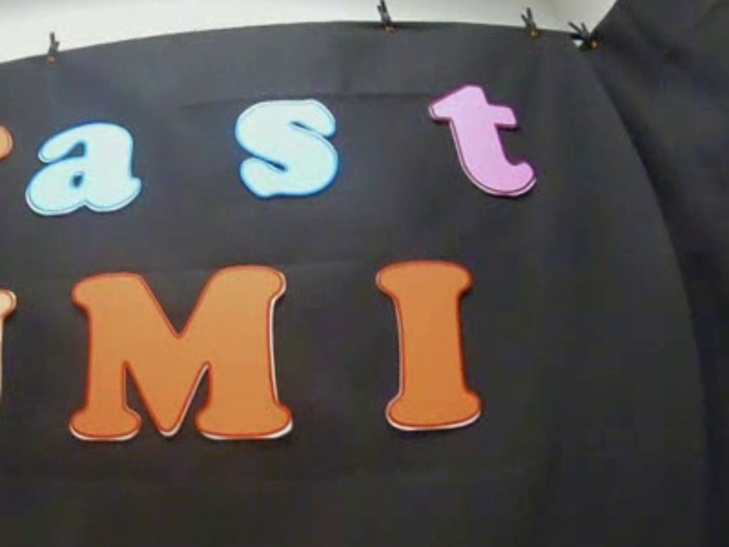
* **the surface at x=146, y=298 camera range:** 906 millimeters
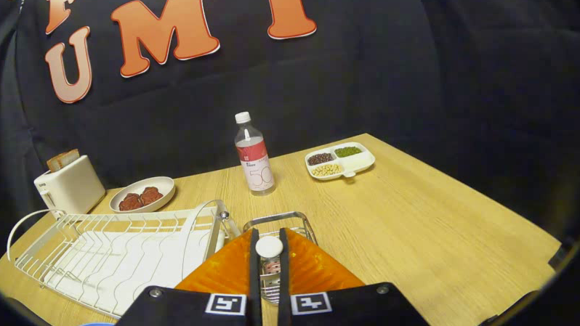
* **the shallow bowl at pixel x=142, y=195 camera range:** 521 millimeters
